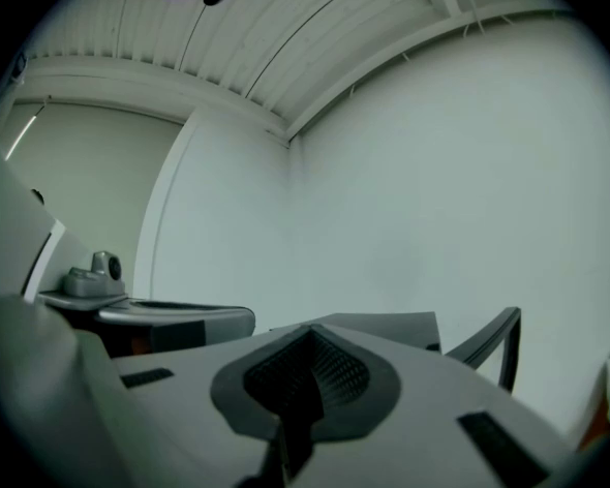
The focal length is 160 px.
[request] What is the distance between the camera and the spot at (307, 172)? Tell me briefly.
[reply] About 50.6 in.
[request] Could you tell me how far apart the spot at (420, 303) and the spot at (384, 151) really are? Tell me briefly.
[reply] Roughly 33.4 in.
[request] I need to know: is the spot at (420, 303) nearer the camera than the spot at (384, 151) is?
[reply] Yes
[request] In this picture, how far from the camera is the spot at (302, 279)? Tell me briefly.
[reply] 42.9 in, roughly.
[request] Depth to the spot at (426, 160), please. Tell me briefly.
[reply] Estimated at 23.8 in.
